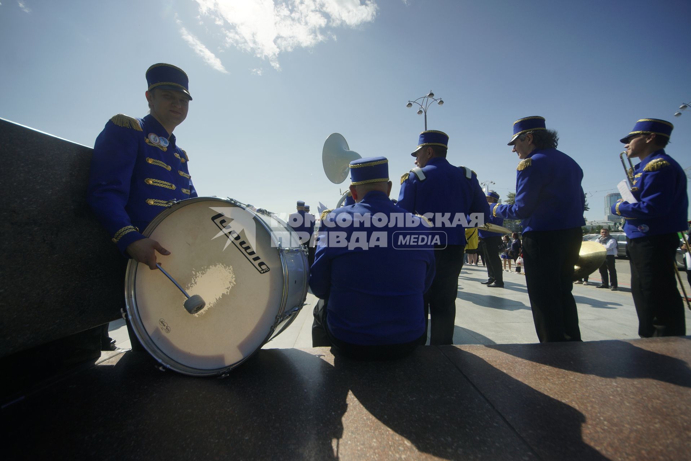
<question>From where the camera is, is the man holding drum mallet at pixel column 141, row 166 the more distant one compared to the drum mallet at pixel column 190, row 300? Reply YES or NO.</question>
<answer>YES</answer>
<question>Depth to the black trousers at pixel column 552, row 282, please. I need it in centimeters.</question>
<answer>around 184.6 cm</answer>
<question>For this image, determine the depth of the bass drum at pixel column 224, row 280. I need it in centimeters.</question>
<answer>around 128.7 cm</answer>
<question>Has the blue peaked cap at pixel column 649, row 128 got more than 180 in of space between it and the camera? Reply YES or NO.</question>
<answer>NO</answer>
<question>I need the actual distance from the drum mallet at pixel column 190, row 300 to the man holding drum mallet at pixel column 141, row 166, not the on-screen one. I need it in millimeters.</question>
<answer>around 679 mm</answer>
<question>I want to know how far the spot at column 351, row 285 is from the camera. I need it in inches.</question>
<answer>around 53.9 in</answer>
